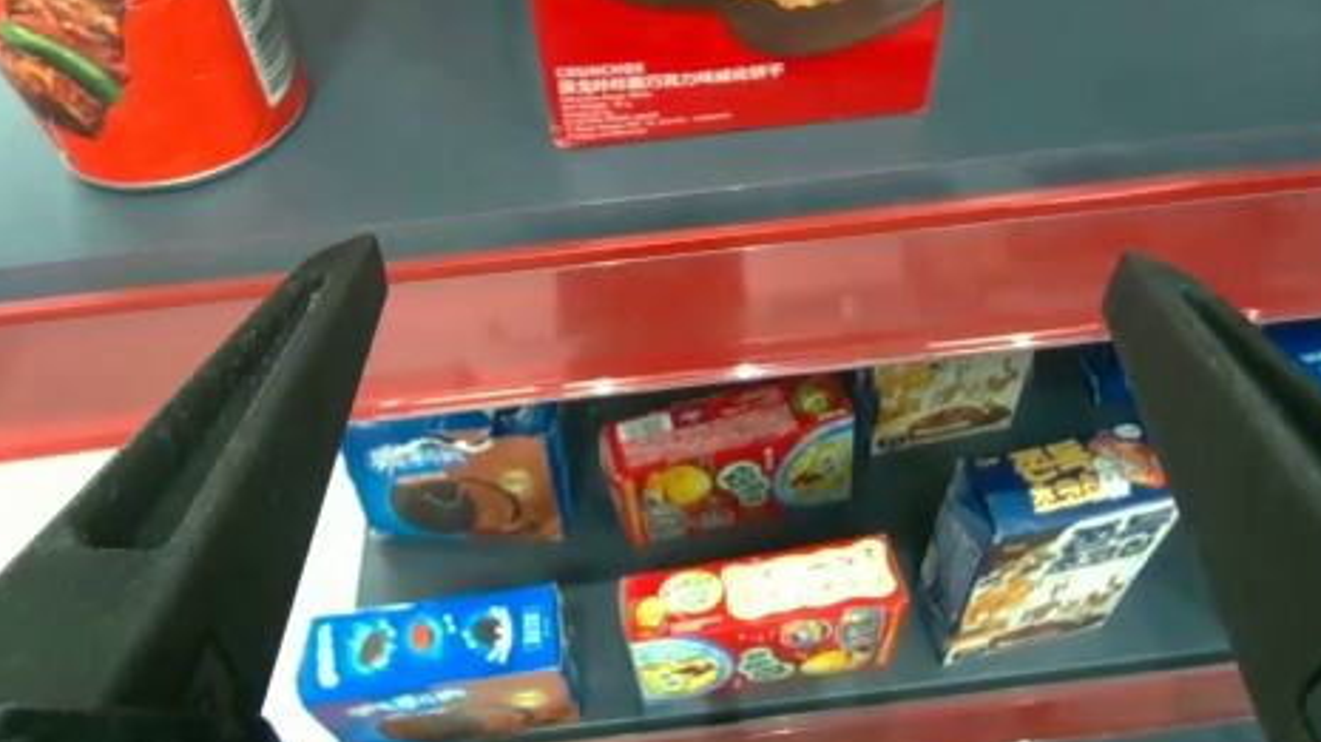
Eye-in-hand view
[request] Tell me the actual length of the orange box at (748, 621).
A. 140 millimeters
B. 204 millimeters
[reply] A.
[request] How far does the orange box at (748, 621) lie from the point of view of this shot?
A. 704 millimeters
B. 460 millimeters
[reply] B.
